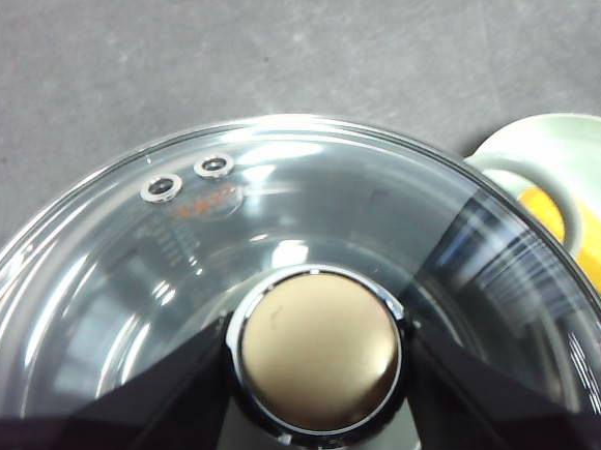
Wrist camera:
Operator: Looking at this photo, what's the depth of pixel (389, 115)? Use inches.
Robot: 16.0
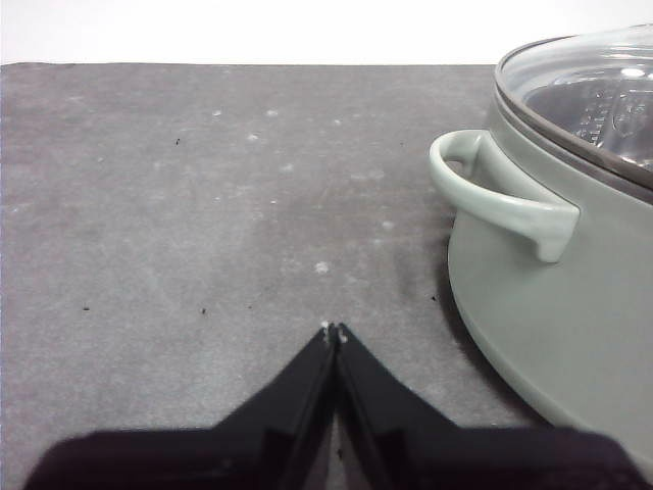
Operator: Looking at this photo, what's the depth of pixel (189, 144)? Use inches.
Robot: 19.4
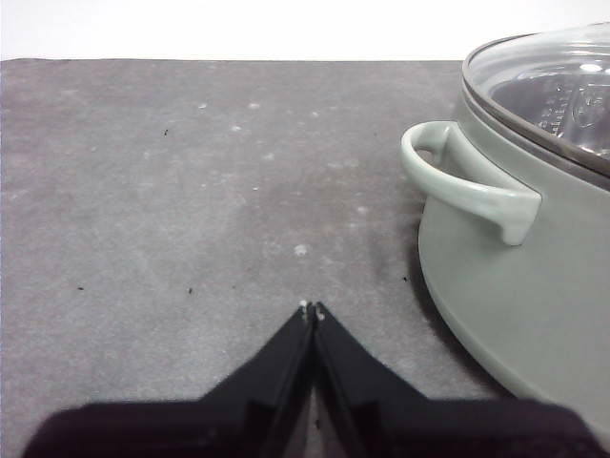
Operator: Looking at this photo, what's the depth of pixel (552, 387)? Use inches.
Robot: 7.6
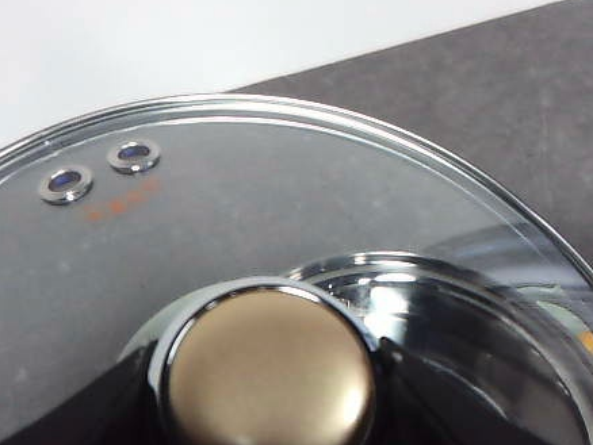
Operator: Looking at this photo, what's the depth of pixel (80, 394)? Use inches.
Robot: 4.0
